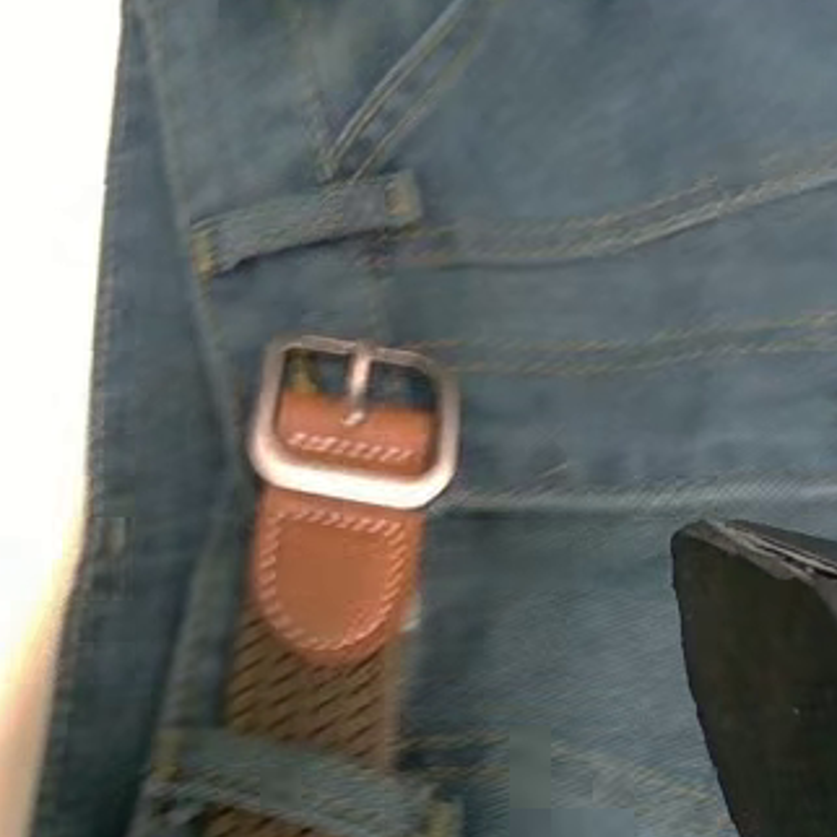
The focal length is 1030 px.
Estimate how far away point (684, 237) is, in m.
0.233
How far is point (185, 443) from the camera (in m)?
0.215
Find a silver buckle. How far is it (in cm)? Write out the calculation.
Location: (282, 469)
Edge pixels: (257, 404), (457, 439)
Size in the image = √((457 − 257)² + (439 − 404)²) = 203 px
True size ≈ 3.8 cm
Distance from the camera = focal length × true size ÷ size in the image = 1030 × 3.8 ÷ 203 = 19.3 cm
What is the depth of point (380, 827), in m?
0.162
